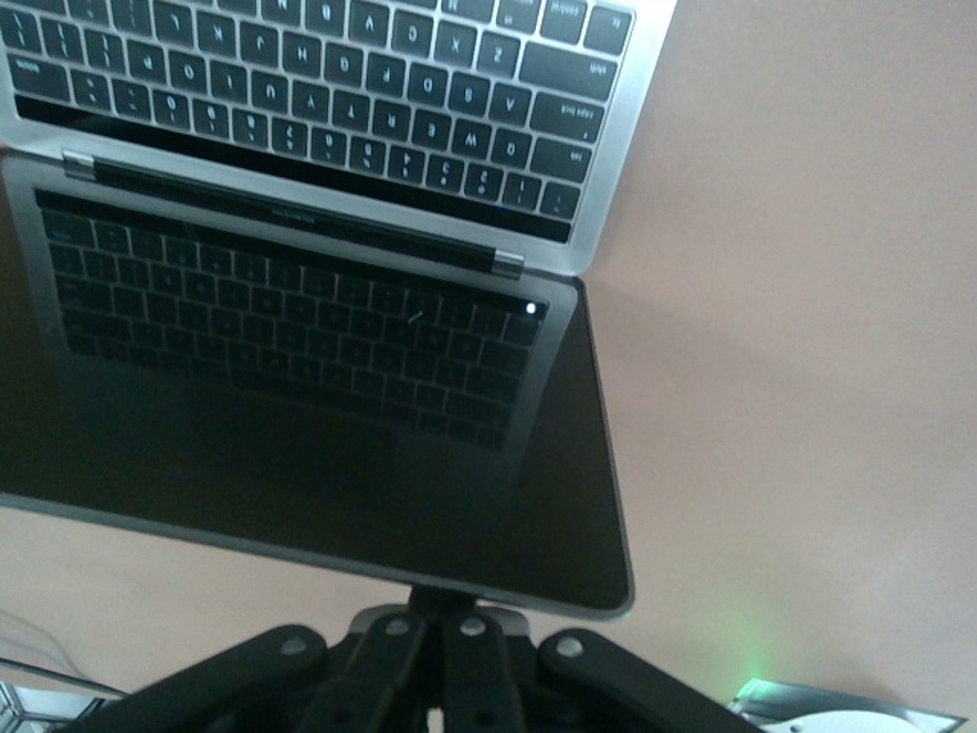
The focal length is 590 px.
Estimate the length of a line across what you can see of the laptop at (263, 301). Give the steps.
Real size: about 22.3 cm
Edges: (30, 298), (584, 307)
Size in pixels = sqrt((584 - 30)^2 + (307 - 298)^2) = 554 px
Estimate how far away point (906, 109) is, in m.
0.26
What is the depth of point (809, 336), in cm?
32.3
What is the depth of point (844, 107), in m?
0.26
